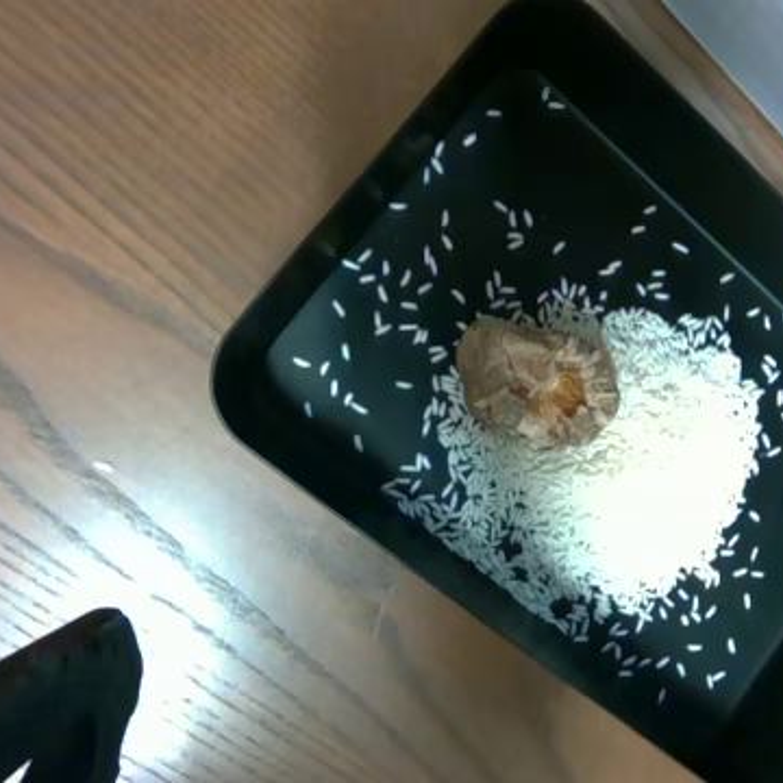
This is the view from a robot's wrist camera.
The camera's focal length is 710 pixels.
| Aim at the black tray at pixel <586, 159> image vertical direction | up |
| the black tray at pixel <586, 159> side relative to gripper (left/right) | right |
